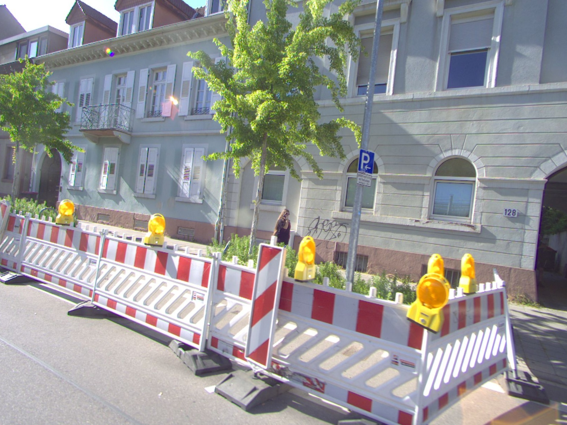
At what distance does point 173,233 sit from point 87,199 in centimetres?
640

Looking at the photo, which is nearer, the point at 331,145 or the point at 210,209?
the point at 331,145

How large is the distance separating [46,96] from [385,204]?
13.3m

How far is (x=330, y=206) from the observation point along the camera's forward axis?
11.2 metres

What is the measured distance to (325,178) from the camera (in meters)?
11.4

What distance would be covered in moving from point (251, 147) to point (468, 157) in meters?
5.82

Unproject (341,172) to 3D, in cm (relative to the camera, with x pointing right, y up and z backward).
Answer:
(183, 123, -1114)

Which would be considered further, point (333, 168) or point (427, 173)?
point (333, 168)

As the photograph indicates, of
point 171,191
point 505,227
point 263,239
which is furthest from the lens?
point 171,191

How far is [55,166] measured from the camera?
1983 centimetres

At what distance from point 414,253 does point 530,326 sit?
3.51 meters

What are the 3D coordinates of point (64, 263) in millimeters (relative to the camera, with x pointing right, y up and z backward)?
(-4870, -1102, -7749)

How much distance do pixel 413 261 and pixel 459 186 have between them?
2.39m

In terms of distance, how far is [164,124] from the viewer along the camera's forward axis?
15368mm

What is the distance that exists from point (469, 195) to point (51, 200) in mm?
20879

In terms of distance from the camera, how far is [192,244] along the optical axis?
13.4 meters

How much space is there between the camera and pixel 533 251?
853cm

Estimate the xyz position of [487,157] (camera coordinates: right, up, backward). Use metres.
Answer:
(5.34, 1.37, -9.17)

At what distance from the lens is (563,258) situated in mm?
20472

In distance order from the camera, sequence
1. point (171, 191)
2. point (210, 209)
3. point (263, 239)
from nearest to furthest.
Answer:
point (263, 239), point (210, 209), point (171, 191)

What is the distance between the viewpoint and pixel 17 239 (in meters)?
5.87

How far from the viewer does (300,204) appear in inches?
463
